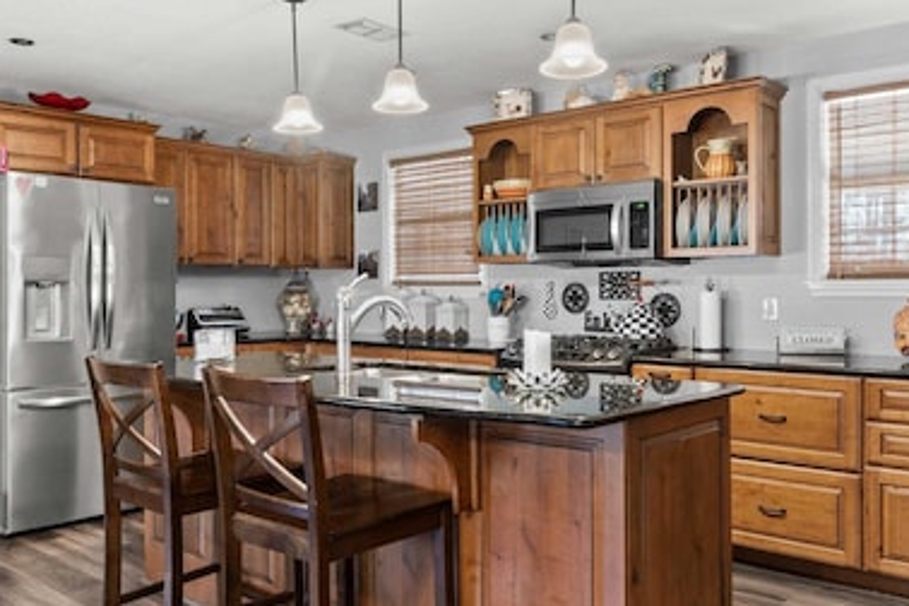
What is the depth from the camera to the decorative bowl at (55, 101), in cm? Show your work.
Edge pixels: (27, 95), (90, 106)
True span across the line of sight ≈ 35.3 cm
Span in pixels = √((90 - 27)² + (106 - 95)²) = 64 px
Focal length ≈ 880 px
Depth = focal length · true span / span in pixels = 880 · 35.3 / 64 = 485.4 cm
